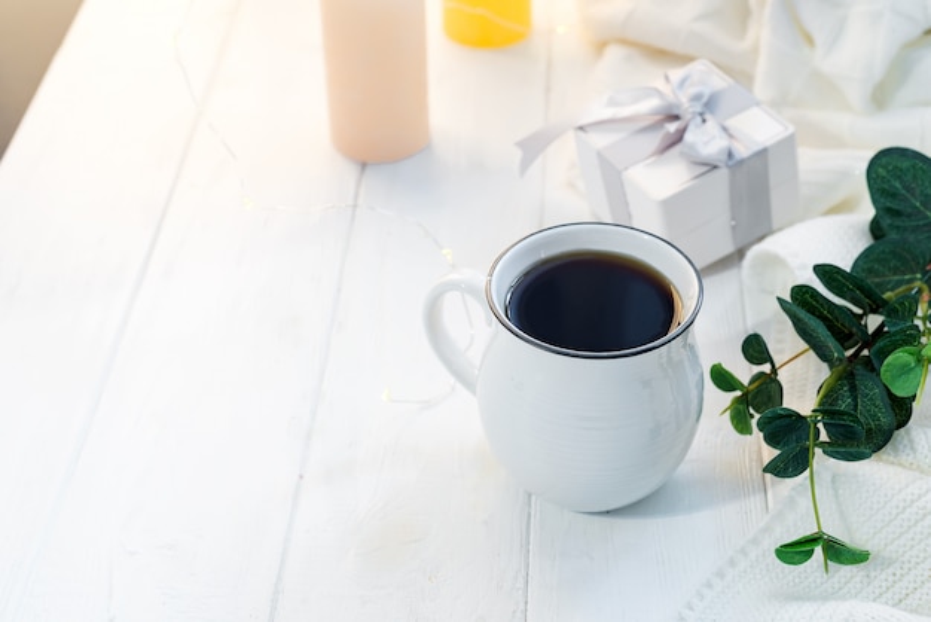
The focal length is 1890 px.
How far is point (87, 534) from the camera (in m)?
0.78
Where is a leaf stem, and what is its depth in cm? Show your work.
Position in the image: (812, 482)
Opposite edges: (809, 420), (826, 573)
Span in the image = sqrt((826 - 809)**2 + (573 - 420)**2) = 154 px
Physical span ~ 6.0 cm
Depth = focal length * physical span / span in the image = 1890 * 6.0 / 154 = 73.6 cm
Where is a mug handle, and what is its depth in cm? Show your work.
Position in the image: (442, 331)
Opposite edges: (452, 273), (463, 386)
Span in the image = sqrt((463 - 452)**2 + (386 - 273)**2) = 114 px
Physical span ~ 4.6 cm
Depth = focal length * physical span / span in the image = 1890 * 4.6 / 114 = 76.3 cm
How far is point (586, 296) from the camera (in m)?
0.75
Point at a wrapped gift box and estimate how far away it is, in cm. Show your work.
Position in the image: (692, 183)
Opposite edges: (582, 171), (796, 180)
Span in the image = sqrt((796 - 582)**2 + (180 - 171)**2) = 214 px
Physical span ~ 10.1 cm
Depth = focal length * physical span / span in the image = 1890 * 10.1 / 214 = 89.2 cm
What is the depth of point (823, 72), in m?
0.98
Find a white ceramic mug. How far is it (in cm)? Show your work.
Position in the image: (579, 390)
Opposite edges: (501, 253), (650, 491)
Span in the image = sqrt((650 - 501)**2 + (491 - 253)**2) = 281 px
Physical span ~ 10.9 cm
Depth = focal length * physical span / span in the image = 1890 * 10.9 / 281 = 73.3 cm
